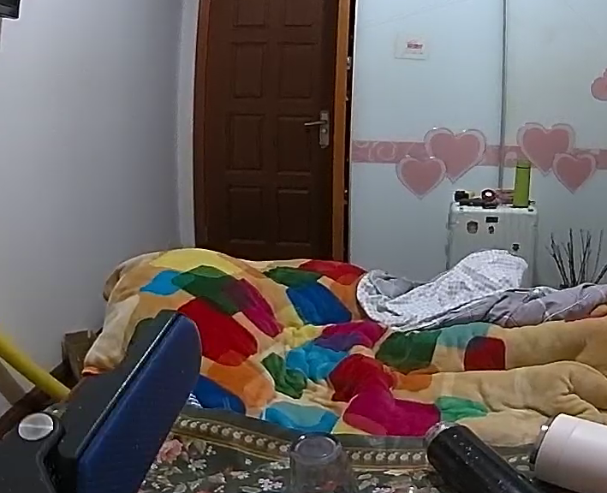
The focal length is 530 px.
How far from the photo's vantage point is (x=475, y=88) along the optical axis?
7.133 ft

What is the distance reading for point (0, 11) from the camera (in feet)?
3.985

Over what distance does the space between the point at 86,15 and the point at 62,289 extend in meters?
1.043

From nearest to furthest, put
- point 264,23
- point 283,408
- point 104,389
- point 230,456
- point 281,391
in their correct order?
point 104,389 → point 230,456 → point 283,408 → point 281,391 → point 264,23

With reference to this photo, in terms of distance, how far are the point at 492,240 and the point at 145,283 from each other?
1390mm

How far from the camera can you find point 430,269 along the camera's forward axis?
237.4 centimetres

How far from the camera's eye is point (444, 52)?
2.160m

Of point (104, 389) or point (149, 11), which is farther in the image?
point (149, 11)

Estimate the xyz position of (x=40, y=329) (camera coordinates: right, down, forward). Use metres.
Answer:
(-0.940, 0.318, 1.689)

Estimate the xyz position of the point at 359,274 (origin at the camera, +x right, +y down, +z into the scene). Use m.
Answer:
(0.142, 0.072, 1.363)

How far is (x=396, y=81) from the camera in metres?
2.227

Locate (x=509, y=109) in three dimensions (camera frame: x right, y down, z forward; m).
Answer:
(0.912, -0.603, 2.163)

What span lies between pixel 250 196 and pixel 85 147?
3.979 feet

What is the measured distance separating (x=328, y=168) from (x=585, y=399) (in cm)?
228.9

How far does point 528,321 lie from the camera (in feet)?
3.252

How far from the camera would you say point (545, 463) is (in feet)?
1.592

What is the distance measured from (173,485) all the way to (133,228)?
2058 millimetres

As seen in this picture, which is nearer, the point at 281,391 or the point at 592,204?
the point at 281,391

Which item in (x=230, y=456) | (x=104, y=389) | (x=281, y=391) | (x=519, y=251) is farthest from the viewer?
(x=519, y=251)

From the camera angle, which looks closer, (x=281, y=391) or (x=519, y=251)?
(x=281, y=391)

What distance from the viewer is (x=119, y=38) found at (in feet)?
7.039

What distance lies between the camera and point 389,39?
2.188m

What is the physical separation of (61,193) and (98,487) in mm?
1971
